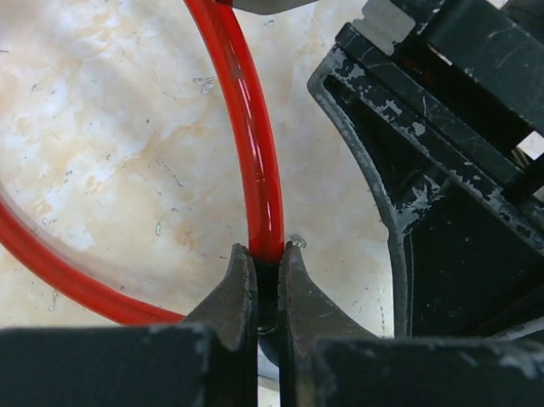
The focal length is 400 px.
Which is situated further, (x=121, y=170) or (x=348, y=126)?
(x=121, y=170)

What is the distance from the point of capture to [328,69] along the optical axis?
0.294 ft

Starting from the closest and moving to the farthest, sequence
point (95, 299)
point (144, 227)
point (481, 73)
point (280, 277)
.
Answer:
point (481, 73), point (280, 277), point (95, 299), point (144, 227)

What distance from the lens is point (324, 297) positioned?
96mm

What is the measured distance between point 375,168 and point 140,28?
0.661 ft

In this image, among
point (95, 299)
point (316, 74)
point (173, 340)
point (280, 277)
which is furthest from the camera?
point (95, 299)

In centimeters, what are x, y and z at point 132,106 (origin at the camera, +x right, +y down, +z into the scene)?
(-7.9, -5.5, 22.7)

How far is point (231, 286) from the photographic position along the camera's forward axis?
10.5cm

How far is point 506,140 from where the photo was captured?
0.278ft

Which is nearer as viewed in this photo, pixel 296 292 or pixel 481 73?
pixel 481 73

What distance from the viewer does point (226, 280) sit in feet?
0.35

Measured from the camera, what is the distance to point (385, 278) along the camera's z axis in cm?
21.7

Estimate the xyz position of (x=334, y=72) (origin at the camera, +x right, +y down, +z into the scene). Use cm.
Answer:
(1.4, -2.9, 8.9)

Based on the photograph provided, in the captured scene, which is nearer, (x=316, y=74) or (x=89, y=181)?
(x=316, y=74)

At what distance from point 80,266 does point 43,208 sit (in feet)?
0.12

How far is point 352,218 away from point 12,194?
0.18m

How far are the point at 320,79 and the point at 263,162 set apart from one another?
0.04 m

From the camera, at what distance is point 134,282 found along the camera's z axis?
0.21m

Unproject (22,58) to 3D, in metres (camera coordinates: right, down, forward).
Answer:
(-0.143, -0.083, 0.227)

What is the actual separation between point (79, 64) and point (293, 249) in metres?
0.18

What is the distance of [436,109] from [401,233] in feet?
0.10

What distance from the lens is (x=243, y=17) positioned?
9.63 inches

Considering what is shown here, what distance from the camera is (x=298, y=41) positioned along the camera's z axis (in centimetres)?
24.4
